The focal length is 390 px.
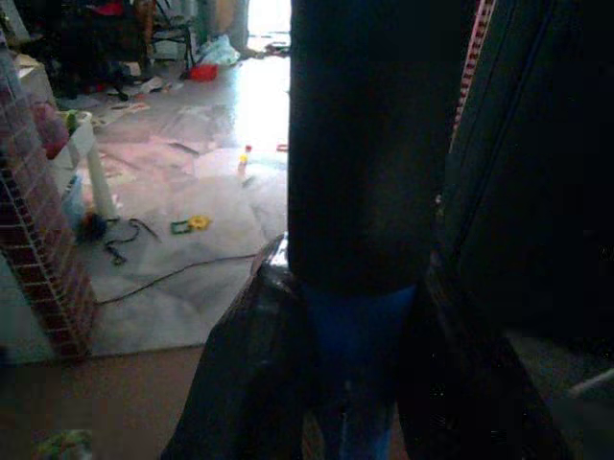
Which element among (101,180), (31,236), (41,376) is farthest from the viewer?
(101,180)

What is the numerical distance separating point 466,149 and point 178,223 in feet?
3.251

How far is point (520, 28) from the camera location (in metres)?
0.716

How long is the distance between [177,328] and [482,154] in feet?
2.839

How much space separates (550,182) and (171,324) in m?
0.977

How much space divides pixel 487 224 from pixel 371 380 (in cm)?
95.7

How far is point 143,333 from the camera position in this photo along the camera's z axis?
3.314 ft

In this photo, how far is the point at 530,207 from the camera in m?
0.877

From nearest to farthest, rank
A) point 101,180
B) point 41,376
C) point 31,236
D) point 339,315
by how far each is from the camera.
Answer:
point 339,315
point 31,236
point 41,376
point 101,180

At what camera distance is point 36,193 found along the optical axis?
0.751 m

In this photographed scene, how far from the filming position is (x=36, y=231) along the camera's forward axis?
0.735 meters

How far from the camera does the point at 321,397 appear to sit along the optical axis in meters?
0.075

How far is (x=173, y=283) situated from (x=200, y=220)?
12.61 inches

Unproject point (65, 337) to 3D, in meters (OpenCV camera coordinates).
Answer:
(-0.546, 0.251, 0.883)

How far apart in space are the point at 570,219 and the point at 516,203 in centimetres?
11.6

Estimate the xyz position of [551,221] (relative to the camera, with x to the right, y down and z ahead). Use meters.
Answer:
(0.553, -0.012, 0.878)

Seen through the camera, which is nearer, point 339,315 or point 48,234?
point 339,315

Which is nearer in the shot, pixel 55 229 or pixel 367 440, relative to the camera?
pixel 367 440

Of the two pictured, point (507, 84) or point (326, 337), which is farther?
point (507, 84)

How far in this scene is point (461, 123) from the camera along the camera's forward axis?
0.838 metres

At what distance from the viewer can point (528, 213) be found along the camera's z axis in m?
0.886

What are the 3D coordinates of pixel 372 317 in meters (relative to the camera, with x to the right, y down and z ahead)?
(0.011, 0.015, 0.065)

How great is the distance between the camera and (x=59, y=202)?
2.820ft
